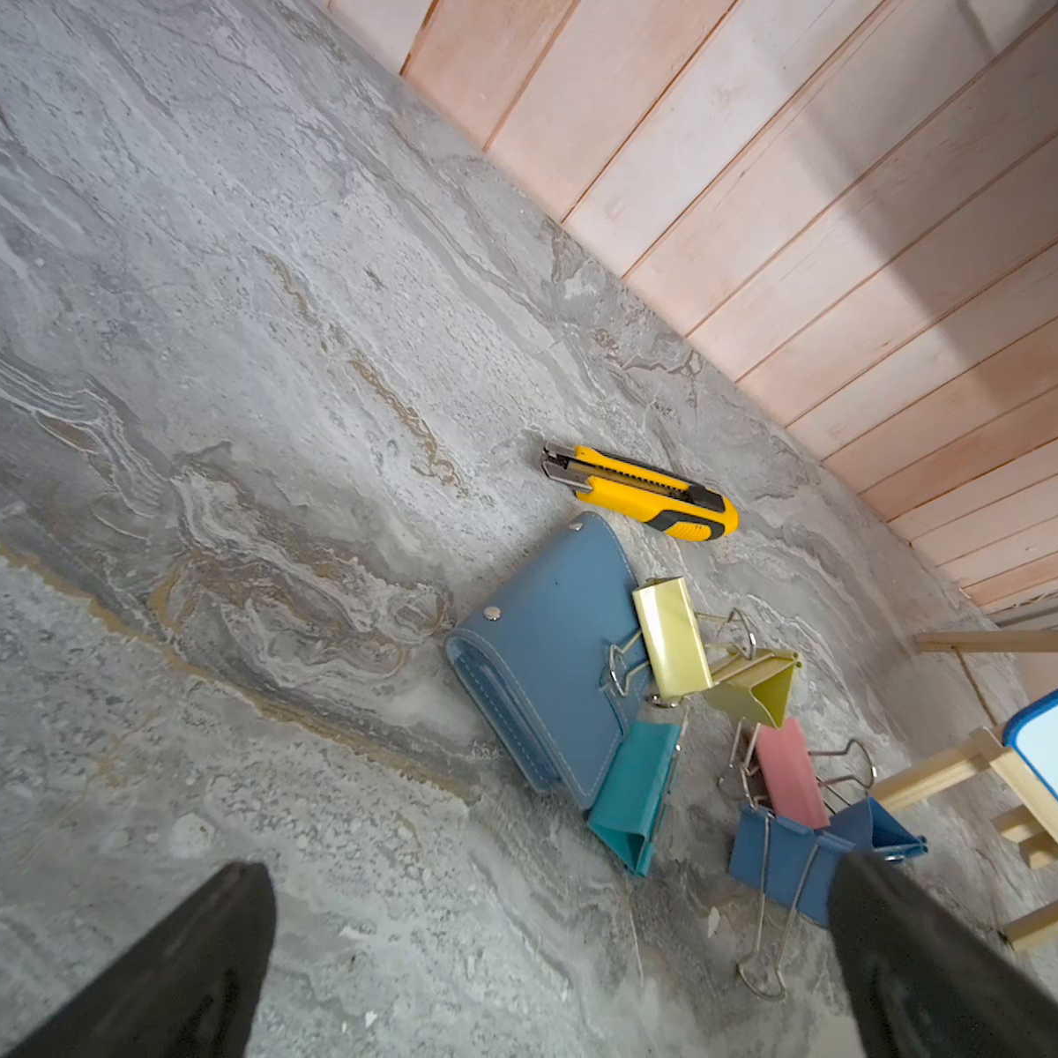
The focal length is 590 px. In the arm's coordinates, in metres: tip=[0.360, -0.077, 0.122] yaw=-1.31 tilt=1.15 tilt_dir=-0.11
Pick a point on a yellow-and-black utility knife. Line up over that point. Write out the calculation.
Yellow-and-black utility knife: at (616, 482)
Where the gripper would land: (313, 899)
Offset right in the picture: about 0.114 m
Offset up in the picture: about 0.178 m
Picture right, in the arm's axes = (cos(yaw), sin(yaw)) = (cos(-1.31), sin(-1.31)) = (0.258, -0.966)
Picture up, in the arm's axes = (-sin(yaw), cos(yaw)) = (0.966, 0.258)
Move = offset right * picture right + offset up * picture up = 0.114 * (0.258, -0.966) + 0.178 * (0.966, 0.258) = (0.201, -0.064) m
Target = tip + move = (0.360, -0.077) + (0.201, -0.064) = (0.561, -0.141) m
Distance to move = sqrt(0.201^2 + (-0.064)^2) = 0.211 m
Lined up before moving (within 0.02 m)? 0.211 >= 0.02, so no
